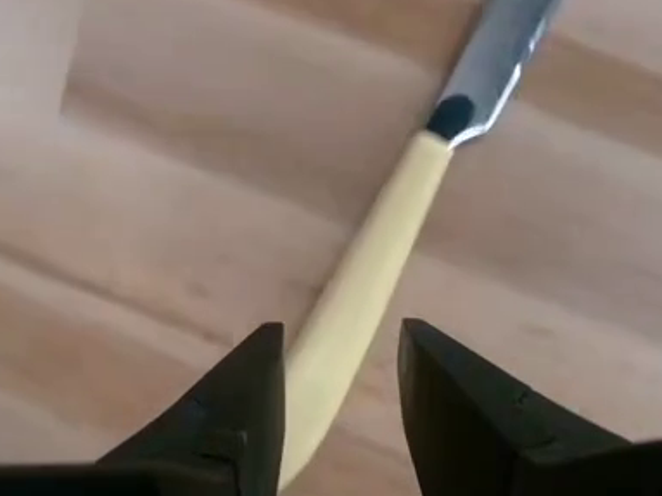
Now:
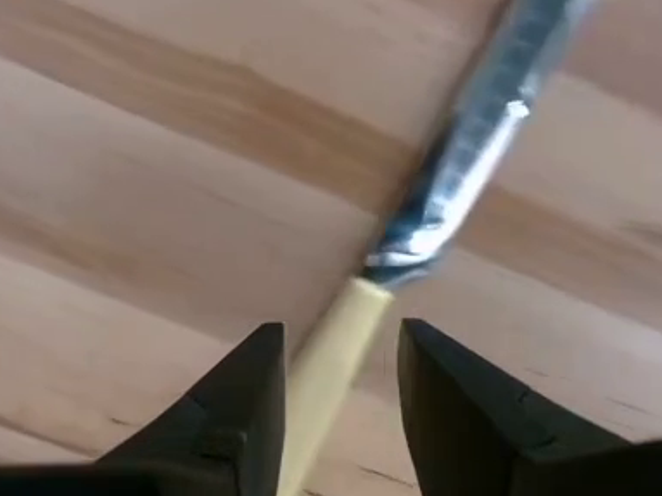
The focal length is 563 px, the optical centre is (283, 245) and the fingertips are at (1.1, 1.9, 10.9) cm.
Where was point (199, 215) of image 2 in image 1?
[273, 80]
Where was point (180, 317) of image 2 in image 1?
[257, 182]
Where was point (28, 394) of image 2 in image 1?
[118, 265]
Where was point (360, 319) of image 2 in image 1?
[423, 176]
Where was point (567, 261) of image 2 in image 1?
[632, 111]
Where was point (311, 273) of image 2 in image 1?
[378, 133]
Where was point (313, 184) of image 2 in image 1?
[379, 44]
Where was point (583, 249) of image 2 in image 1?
[649, 98]
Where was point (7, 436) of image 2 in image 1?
[101, 306]
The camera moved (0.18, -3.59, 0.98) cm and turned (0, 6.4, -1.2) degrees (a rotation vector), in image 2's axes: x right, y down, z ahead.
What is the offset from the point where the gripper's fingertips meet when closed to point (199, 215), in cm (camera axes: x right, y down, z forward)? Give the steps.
In image 1: (273, 80)
Lens distortion: small
Corrected for the turn = (273, 80) rotated by (0, -6.4, 1.2) degrees = (213, 78)
Shift in y = 78 - 215 = -137 px
Pixels from centre = 78 - 245 = -167 px
Depth = (focal length × move down - pixels from centre × move ahead) / shift = (563 × (-3.59) - (-167) × 0.98) / (-137) = (-2021.17 - (-163.66)) / (-137) = -1857.51 / (-137) = 13.6 cm
Right of the camera = (x - centre x) × depth / focal length = (199 - 283) × 13.6 / 563 = -2.0 cm
Down from the camera = (y - centre y) × depth / focal length = (215 - 245) × 13.6 / 563 = -0.7 cm
From the fingertips = (right, down, depth) - fingertips = (-2.0, -0.7, 13.6) - (1.1, 1.9, 10.9) = (-3.1, -2.6, 2.7) cm
Would closing now pinch that exact spot? no
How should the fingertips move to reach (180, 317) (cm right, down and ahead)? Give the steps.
In image 1: (257, 182)
Lens distortion: small
Corrected for the turn = (257, 182) rotated by (0, -6.4, 1.2) degrees = (195, 180)
Shift in y = 180 - 317 = -137 px
Pixels from centre = 180 - 245 = -65 px
Depth = (focal length × move down - pixels from centre × move ahead) / shift = (563 × (-3.59) - (-65) × 0.98) / (-137) = (-2021.17 - (-63.7)) / (-137) = -1957.47 / (-137) = 14.3 cm
Right of the camera = (x - centre x) × depth / focal length = (180 - 283) × 14.3 / 563 = -2.6 cm
Down from the camera = (y - centre y) × depth / focal length = (317 - 245) × 14.3 / 563 = 1.8 cm
From the fingertips = (right, down, depth) - fingertips = (-2.6, 1.8, 14.3) - (1.1, 1.9, 10.9) = (-3.7, -0.1, 3.4) cm
Would closing now pinch that exact spot? no
